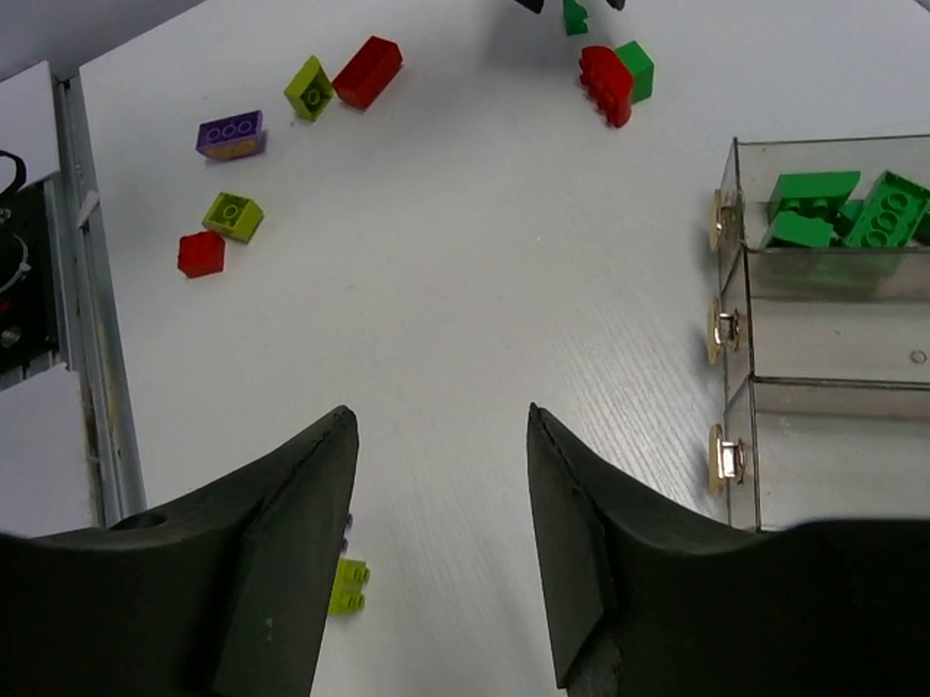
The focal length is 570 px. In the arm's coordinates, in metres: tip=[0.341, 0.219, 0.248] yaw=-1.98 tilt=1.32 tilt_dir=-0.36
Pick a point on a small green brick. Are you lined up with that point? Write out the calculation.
Small green brick: at (631, 54)
Where the gripper would land if it went straight down: (526, 533)
Gap right in the image ≈ 0.099 m
Gap up in the image ≈ 0.350 m
Image right, in the arm's axes = (cos(yaw), sin(yaw)) = (cos(-1.98), sin(-1.98)) = (-0.398, -0.917)
Image up, in the arm's axes = (-sin(yaw), cos(yaw)) = (0.917, -0.398)
Move = gap right × image right + gap up × image up = 0.099 × (-0.398, -0.917) + 0.350 × (0.917, -0.398) = (0.282, -0.230) m
Target = tip + move = (0.341, 0.219) + (0.282, -0.230) = (0.623, -0.011) m
Length of the move = √(0.282² + (-0.230)²) = 0.364 m
Lined up (within 0.02 m)? 0.364 ≥ 0.02, so no
